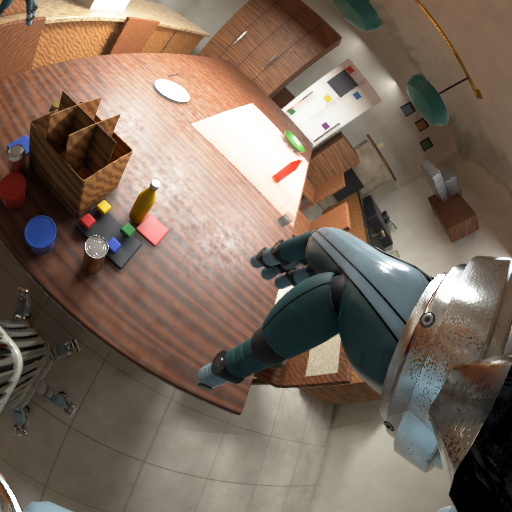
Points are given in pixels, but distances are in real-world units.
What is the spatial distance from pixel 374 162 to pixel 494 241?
7.998ft

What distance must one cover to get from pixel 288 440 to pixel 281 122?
354.9 cm

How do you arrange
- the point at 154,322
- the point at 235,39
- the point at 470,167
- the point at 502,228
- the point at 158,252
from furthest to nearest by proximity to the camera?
the point at 470,167
the point at 235,39
the point at 502,228
the point at 158,252
the point at 154,322

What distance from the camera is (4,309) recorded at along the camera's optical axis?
0.691 meters

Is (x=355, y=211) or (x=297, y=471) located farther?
(x=355, y=211)

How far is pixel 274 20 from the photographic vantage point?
1.926 metres

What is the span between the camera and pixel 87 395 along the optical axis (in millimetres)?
878

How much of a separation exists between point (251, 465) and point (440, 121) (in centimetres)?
299.1

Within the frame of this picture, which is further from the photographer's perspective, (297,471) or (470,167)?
(470,167)

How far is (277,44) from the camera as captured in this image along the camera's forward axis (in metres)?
2.194

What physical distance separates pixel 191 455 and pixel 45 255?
4.963 ft

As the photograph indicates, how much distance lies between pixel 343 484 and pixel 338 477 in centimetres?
11.2

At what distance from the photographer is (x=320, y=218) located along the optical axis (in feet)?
8.170

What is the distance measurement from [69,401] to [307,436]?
86.38 inches

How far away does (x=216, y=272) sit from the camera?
0.921 meters

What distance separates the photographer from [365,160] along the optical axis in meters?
3.493

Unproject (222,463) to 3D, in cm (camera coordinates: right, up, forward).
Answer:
(-25.0, -154.6, 118.8)

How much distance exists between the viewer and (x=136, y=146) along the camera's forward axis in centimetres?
85.9

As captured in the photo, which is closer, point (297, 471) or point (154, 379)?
point (154, 379)

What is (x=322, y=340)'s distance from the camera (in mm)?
80

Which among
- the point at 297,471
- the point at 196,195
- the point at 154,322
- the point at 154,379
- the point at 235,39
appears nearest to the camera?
the point at 154,322

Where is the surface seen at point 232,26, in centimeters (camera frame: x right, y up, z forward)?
(-34.0, 331.7, 208.5)

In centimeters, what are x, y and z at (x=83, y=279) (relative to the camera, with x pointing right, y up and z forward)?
(-51.3, -7.0, 54.1)
